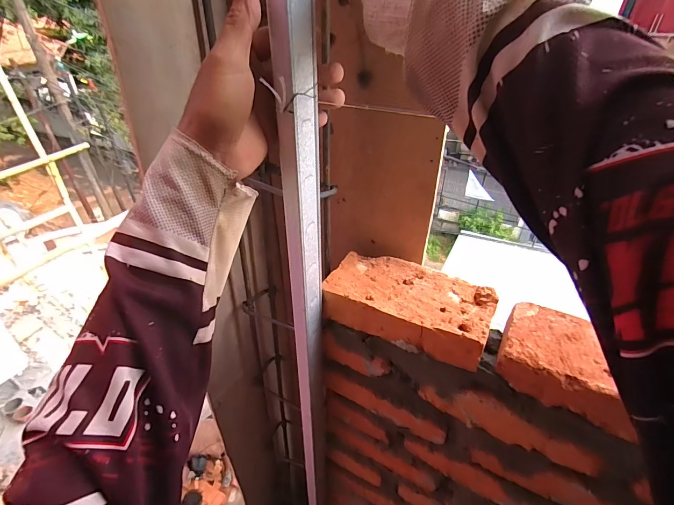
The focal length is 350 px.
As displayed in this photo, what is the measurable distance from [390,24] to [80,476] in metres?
0.33

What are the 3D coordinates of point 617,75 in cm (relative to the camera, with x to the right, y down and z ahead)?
(11.5, -7.3, 14.3)

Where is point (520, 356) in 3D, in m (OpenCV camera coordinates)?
(0.184, 0.104, 0.351)

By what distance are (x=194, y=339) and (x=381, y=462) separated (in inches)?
18.61

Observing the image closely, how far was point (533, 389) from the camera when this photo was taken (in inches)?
14.16

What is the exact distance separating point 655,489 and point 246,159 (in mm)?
303

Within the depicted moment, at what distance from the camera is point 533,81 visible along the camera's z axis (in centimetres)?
15.8

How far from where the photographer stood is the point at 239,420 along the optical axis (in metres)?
0.71

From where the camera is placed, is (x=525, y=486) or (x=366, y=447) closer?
(x=525, y=486)

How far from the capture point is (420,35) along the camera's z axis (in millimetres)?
202

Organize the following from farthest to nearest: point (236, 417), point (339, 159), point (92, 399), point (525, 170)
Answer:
1. point (236, 417)
2. point (339, 159)
3. point (92, 399)
4. point (525, 170)

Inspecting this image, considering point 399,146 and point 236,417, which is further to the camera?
point 236,417

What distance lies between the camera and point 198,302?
0.25 meters

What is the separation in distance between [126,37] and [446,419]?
1.793 ft

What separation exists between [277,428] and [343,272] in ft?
1.80

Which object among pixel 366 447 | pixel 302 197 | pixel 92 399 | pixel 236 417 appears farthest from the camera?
pixel 236 417

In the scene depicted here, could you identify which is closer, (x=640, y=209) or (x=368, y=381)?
(x=640, y=209)

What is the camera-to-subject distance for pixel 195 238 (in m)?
0.25

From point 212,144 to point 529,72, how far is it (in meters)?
0.19

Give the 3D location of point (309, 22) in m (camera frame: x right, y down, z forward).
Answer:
(-0.021, -0.174, 0.266)

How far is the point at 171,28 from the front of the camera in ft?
1.13

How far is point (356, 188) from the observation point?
477 millimetres

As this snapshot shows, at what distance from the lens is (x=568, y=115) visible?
149 millimetres
